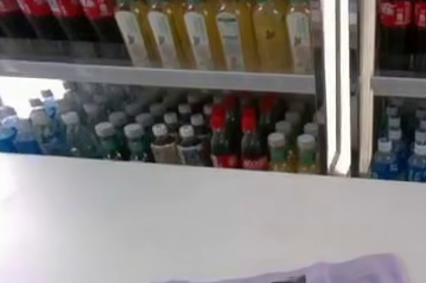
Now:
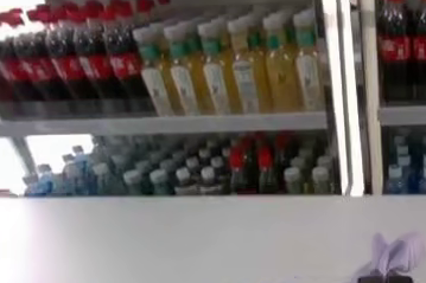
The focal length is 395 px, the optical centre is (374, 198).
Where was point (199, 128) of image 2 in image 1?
[180, 82]
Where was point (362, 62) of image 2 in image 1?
[358, 24]
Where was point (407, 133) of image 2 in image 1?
[400, 104]
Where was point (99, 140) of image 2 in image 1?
[70, 85]
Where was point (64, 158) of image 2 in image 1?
[31, 102]
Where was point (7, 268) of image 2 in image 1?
out of view
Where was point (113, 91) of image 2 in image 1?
[83, 33]
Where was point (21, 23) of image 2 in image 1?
out of view
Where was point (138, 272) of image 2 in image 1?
[76, 252]
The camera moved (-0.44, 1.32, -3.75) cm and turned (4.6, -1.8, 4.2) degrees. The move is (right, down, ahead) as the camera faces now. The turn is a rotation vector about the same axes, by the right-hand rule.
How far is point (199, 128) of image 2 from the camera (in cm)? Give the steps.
Same point in image 1: (180, 82)
Lens distortion: small
With the camera's turn undone = (180, 82) rotated by (-4.6, 1.8, -4.2) degrees = (192, 131)
Parallax in x = 192 - 199 = -7 px, too small to triangulate
Estimated depth ≈ 91.5 cm
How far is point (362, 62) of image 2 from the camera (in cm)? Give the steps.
Same point in image 1: (358, 24)
Lens distortion: small
With the camera's turn undone = (358, 24) rotated by (-4.6, 1.8, -4.2) degrees = (360, 62)
Parallax in x = 360 - 362 = -2 px, too small to triangulate
Estimated depth ≈ 81.0 cm
